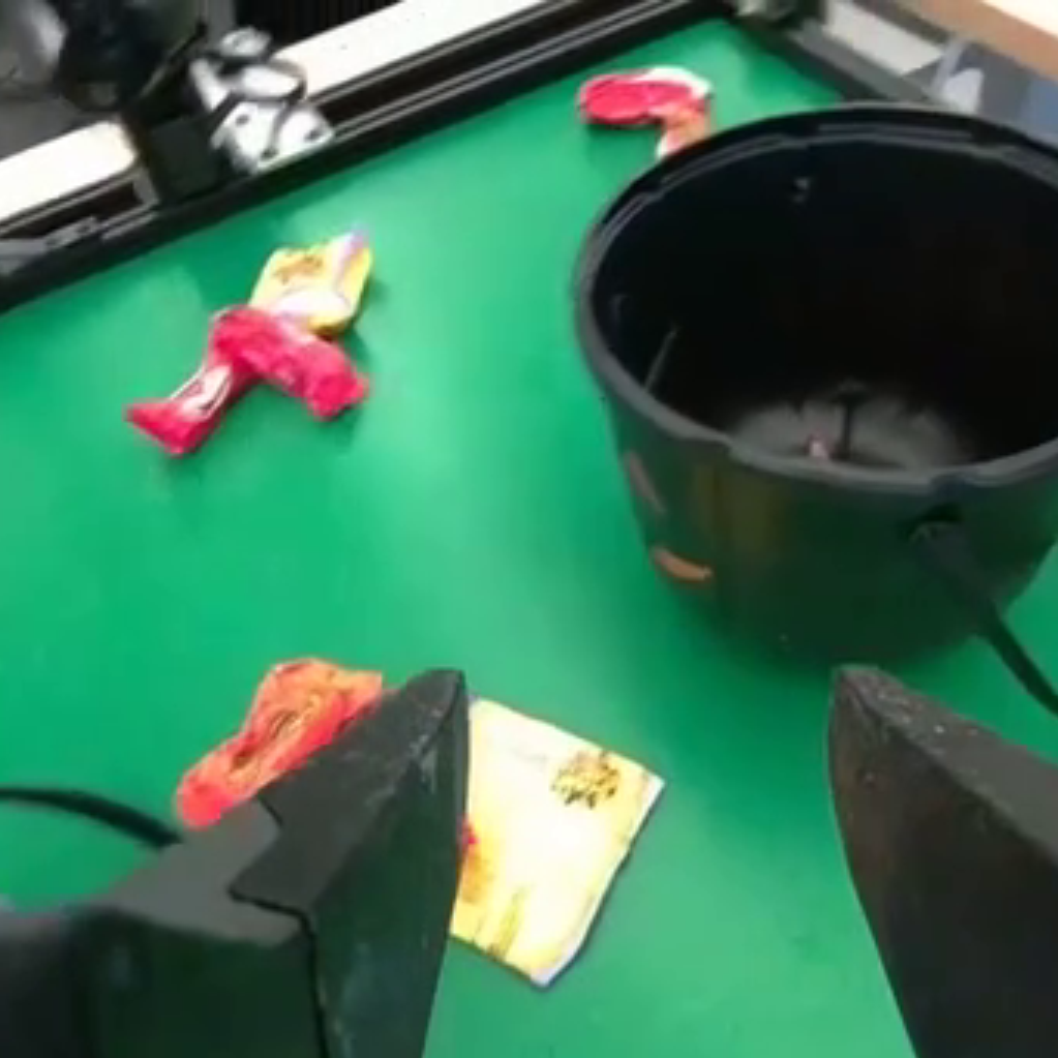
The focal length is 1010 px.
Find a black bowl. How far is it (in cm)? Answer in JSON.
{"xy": [867, 342], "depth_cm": 41.0}
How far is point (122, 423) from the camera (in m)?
0.515
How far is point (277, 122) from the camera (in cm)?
62.8
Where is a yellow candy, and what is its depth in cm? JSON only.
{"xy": [541, 833], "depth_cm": 34.0}
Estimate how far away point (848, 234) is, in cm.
37.9
